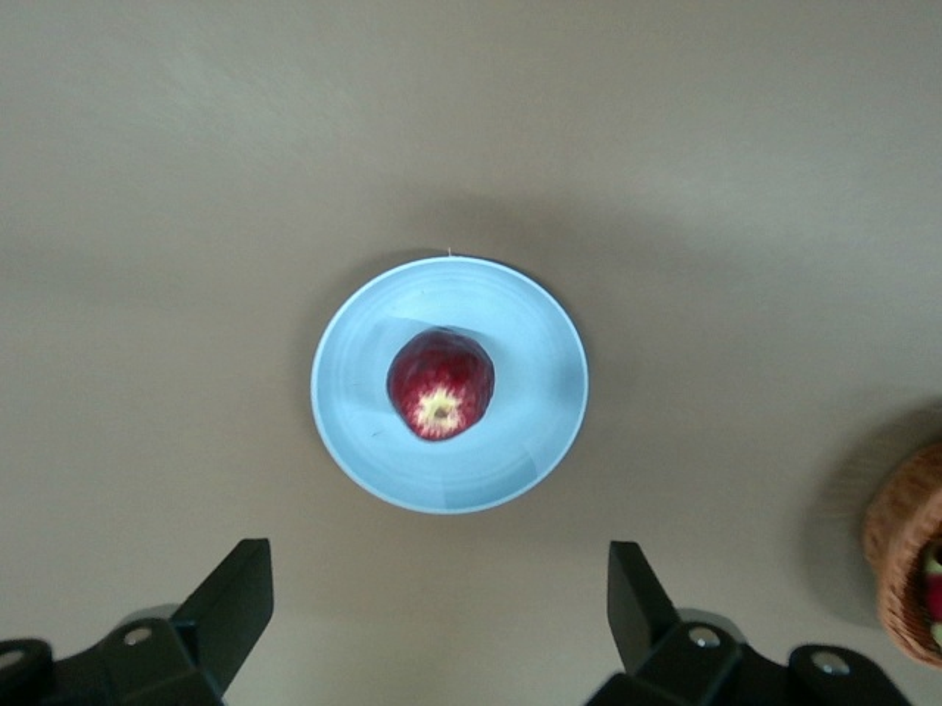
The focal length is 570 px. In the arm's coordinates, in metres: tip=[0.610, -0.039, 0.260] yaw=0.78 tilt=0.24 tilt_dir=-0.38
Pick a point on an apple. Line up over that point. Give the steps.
Apple: pixel (442, 381)
Where the gripper would land: (427, 370)
Gap right in the picture ≈ 0.008 m
Gap up in the picture ≈ -0.005 m
Picture right, in the arm's axes = (cos(yaw), sin(yaw)) = (cos(0.78), sin(0.78)) = (0.711, 0.703)
Picture up, in the arm's axes = (-sin(yaw), cos(yaw)) = (-0.703, 0.711)
Move = gap right * picture right + gap up * picture up = 0.008 * (0.711, 0.703) + (-0.005) * (-0.703, 0.711) = (0.009, 0.002) m
Target = tip + move = (0.610, -0.039) + (0.009, 0.002) = (0.619, -0.037) m
Length of the move = sqrt(0.009^2 + 0.002^2) = 0.009 m
Already lined up (within 0.02 m)? 0.009 < 0.02, so yes
